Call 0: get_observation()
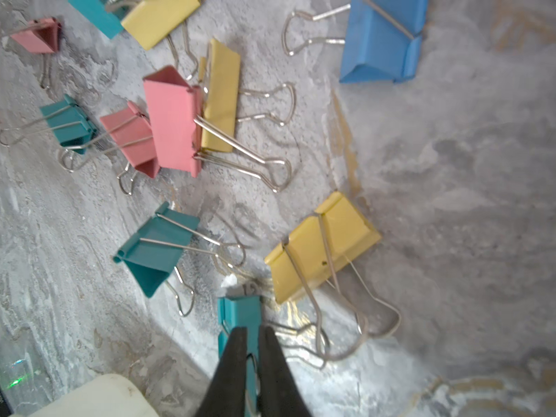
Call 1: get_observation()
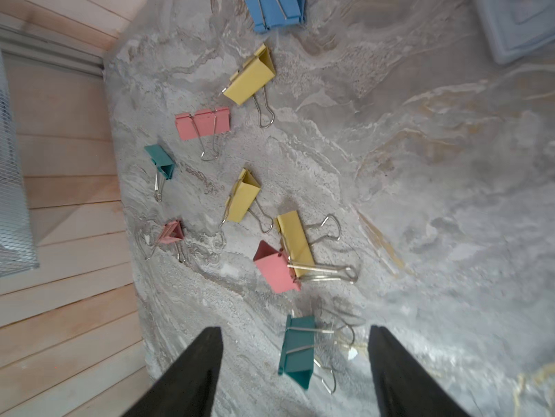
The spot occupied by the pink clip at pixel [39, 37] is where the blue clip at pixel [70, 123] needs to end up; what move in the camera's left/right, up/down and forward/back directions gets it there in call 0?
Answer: Left by 4.4 cm; up by 8.1 cm; forward by 2.0 cm
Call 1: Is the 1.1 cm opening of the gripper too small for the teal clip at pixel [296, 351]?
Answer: Yep
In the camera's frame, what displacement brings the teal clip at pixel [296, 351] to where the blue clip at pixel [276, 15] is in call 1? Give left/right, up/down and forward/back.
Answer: Left by 1.5 cm; up by 24.3 cm; forward by 0.7 cm
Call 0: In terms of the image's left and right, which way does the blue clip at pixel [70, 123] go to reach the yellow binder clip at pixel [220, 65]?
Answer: Right
